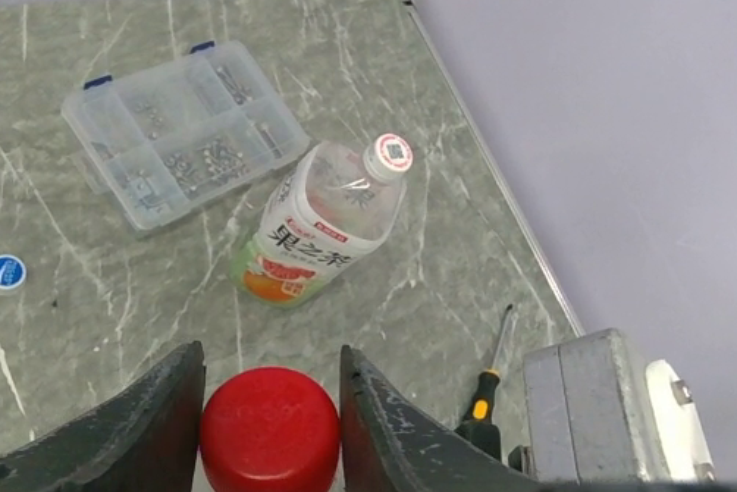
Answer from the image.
Leave the leftmost of the two items and take the other. Which one gets taken, the white cap at <388, 156> or the red cap at <270, 416>?
The white cap

Approaching the white cap at <388, 156> to sweep it over to the red cap at <270, 416>: come at it from the left or right, in camera terms?
Right

